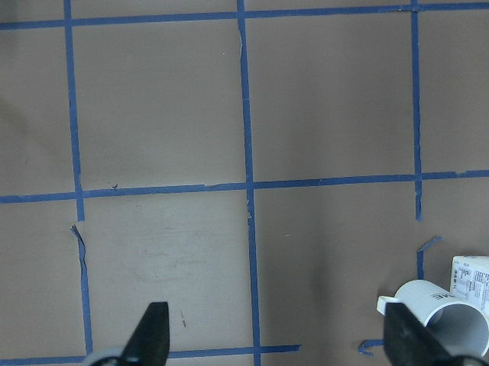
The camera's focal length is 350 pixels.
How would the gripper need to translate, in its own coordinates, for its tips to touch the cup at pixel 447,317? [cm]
Right by 26.4 centimetres, down by 16.5 centimetres, forward by 31.6 centimetres.
